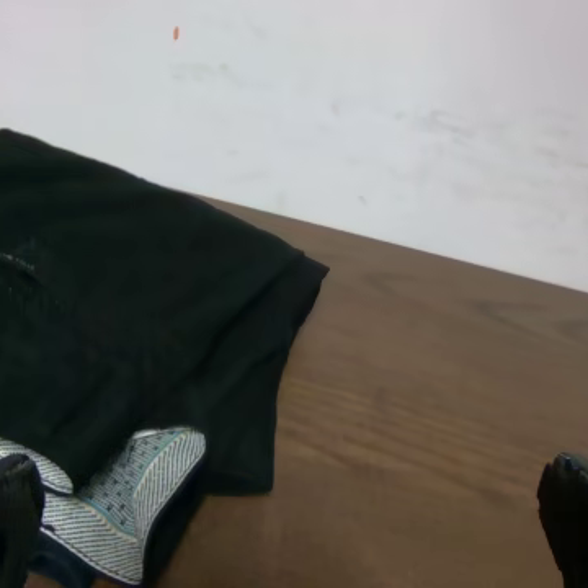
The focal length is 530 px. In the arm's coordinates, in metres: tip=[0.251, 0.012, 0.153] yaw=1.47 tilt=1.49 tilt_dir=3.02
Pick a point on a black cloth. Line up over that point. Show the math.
Black cloth: pixel (35, 293)
Spot straight below the gripper: below the image
Offset right in the image ≈ -0.118 m
Offset up in the image ≈ 0.177 m
Image right, in the arm's axes = (cos(yaw), sin(yaw)) = (cos(1.47), sin(1.47)) = (0.101, 0.995)
Image up, in the arm's axes = (-sin(yaw), cos(yaw)) = (-0.995, 0.101)
Move = offset right × image right + offset up × image up = -0.118 × (0.101, 0.995) + 0.177 × (-0.995, 0.101) = (-0.188, -0.100) m
Goal = tip + move = (0.251, 0.012) + (-0.188, -0.100) = (0.063, -0.088) m
Length of the move = √((-0.188)² + (-0.100)²) = 0.213 m
Lined up to begin with (within 0.02 m)? 0.213 ≥ 0.02, so no
